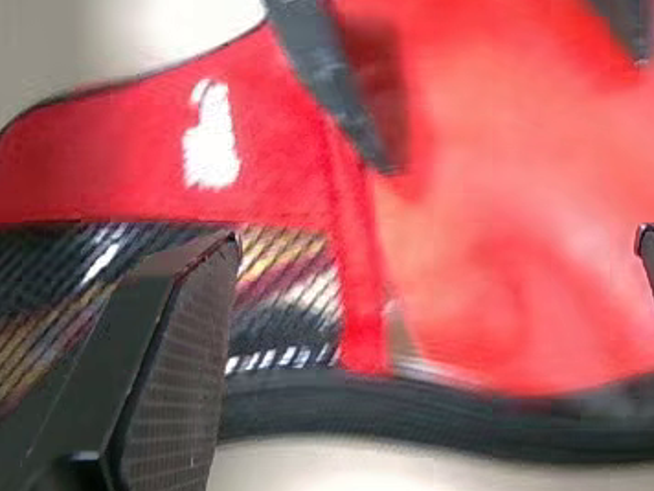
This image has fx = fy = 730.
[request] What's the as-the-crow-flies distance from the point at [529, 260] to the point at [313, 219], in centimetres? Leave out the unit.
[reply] 5.7
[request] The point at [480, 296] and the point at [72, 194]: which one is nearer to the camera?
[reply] point at [480, 296]
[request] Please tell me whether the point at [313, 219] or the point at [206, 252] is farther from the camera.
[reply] point at [313, 219]
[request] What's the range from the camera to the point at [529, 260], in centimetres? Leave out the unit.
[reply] 18.2
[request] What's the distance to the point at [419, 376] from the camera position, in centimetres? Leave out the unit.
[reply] 17.8
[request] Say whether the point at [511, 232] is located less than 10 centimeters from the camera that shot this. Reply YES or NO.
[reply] NO
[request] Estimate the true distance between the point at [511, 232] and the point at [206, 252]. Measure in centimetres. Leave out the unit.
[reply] 11.4
